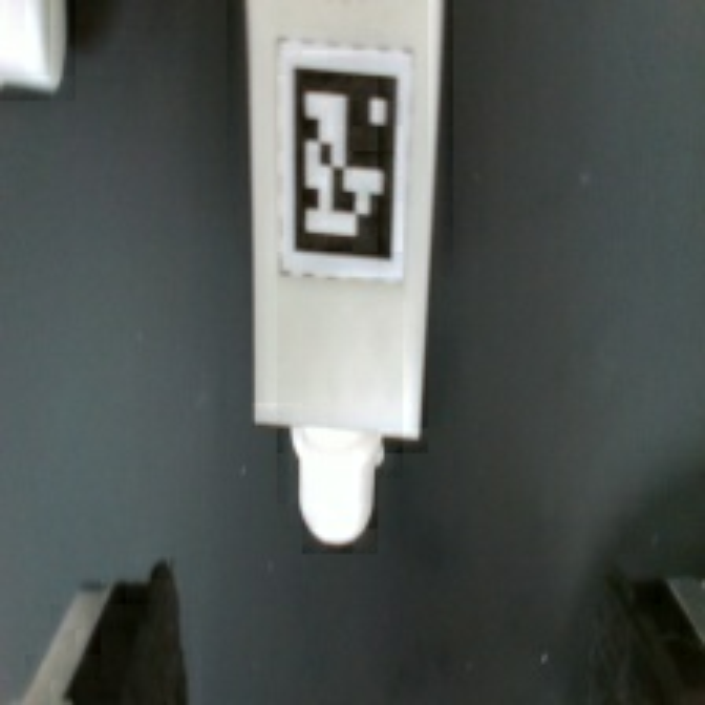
1. So how far away from us is the spot at pixel (209, 640) in this picture?
around 15.9 centimeters
2. At what distance from the camera does the spot at pixel (445, 410) appear?
around 14.4 centimeters
3. I'd like the distance from the camera to the spot at pixel (564, 558).
around 15.3 centimeters
4. Tell me the distance between the spot at pixel (508, 665) and the spot at pixel (631, 508).
around 4.7 centimeters
5. Taking depth into account, what's the distance between the spot at pixel (439, 140) and the spot at pixel (564, 558)?
around 8.3 centimeters
6. Depth estimate for the spot at pixel (439, 140), please.
around 13.0 centimeters
7. I want to know how far the spot at pixel (631, 508) is from the camera.
around 15.0 centimeters
8. Can you tell how far the spot at pixel (508, 665) is from the camera?
around 16.1 centimeters
